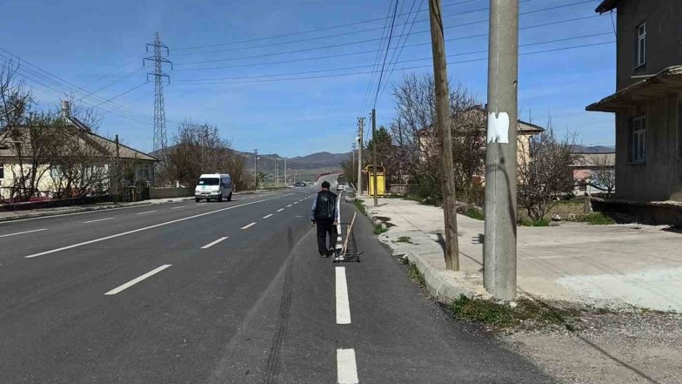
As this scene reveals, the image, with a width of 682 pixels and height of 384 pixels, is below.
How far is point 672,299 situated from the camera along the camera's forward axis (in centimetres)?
717

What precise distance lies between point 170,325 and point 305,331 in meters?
1.56

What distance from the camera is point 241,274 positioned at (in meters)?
10.0

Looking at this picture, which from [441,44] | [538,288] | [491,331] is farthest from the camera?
[441,44]

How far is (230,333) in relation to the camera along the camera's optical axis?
6.16 m

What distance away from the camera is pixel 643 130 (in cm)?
1751

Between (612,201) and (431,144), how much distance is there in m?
16.9

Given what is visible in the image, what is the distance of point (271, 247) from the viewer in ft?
46.8

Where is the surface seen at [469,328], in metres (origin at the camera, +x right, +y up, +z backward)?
(1.41, -1.51, -6.37)

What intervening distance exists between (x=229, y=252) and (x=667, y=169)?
1155cm

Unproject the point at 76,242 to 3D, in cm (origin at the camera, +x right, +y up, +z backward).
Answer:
(-704, -134, -1527)

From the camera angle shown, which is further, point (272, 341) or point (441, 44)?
point (441, 44)

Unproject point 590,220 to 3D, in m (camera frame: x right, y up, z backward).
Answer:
(7.90, -0.91, -18.41)

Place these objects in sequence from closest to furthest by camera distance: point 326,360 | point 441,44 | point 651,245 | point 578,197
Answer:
point 326,360 → point 441,44 → point 651,245 → point 578,197

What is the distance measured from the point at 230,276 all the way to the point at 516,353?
5628 millimetres

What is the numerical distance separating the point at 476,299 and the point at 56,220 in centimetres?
2289

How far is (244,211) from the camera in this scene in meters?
31.5

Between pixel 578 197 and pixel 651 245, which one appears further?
pixel 578 197

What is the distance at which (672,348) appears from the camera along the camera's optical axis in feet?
18.2

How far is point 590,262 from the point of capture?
9.48 metres

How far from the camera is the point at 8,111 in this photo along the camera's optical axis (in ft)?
103

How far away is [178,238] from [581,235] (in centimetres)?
1071
